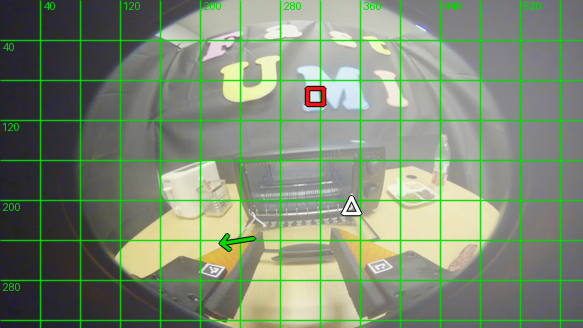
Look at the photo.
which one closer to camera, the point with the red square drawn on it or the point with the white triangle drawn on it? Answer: The point with the white triangle drawn on it
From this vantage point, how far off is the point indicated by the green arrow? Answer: Approximately 28.5 cm
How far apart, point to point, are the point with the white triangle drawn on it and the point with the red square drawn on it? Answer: Approximately 60.3 cm
